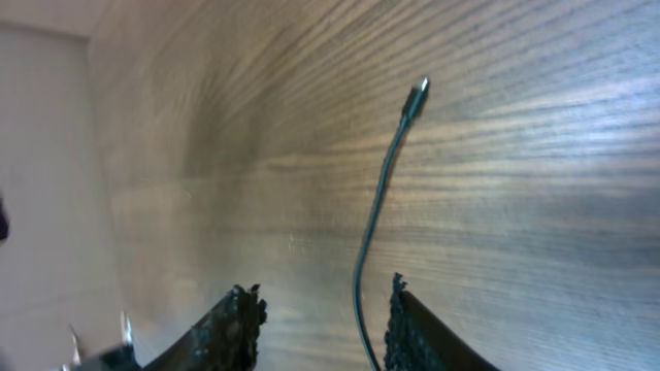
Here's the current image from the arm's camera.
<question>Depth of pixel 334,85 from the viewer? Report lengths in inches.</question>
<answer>The camera is 11.2in from pixel 334,85.</answer>
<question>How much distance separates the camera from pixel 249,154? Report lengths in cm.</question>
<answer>Its depth is about 38.3cm.</answer>
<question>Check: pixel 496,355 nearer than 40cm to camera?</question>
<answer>Yes</answer>
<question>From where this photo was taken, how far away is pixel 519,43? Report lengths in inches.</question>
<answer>7.4in.</answer>
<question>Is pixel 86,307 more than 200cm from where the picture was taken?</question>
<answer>No</answer>
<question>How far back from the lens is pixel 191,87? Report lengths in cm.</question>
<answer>It's about 46.4cm away.</answer>
